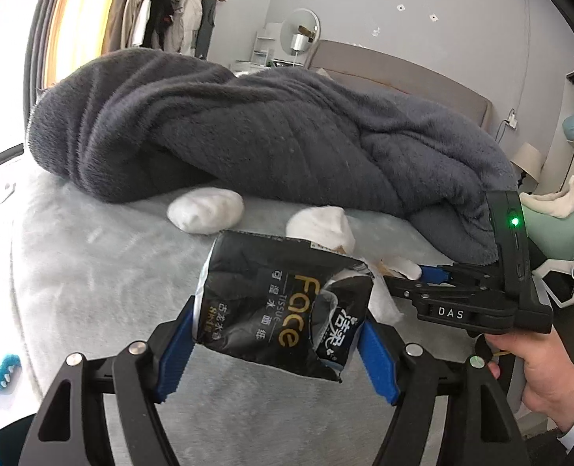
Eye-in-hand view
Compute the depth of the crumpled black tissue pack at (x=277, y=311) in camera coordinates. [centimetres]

In camera coordinates, the crumpled black tissue pack at (x=277, y=311) has a depth of 9.3 centimetres.

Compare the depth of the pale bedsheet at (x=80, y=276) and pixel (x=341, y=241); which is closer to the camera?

Weighing the pale bedsheet at (x=80, y=276) against pixel (x=341, y=241) for camera distance, the nearer is the pale bedsheet at (x=80, y=276).

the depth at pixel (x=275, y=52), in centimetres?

The camera is separated from pixel (x=275, y=52) by 193.8 centimetres.

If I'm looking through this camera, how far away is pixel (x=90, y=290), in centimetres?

Along the camera's viewing axis, pixel (x=90, y=290) is 13.3 centimetres out.

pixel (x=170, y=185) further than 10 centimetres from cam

yes

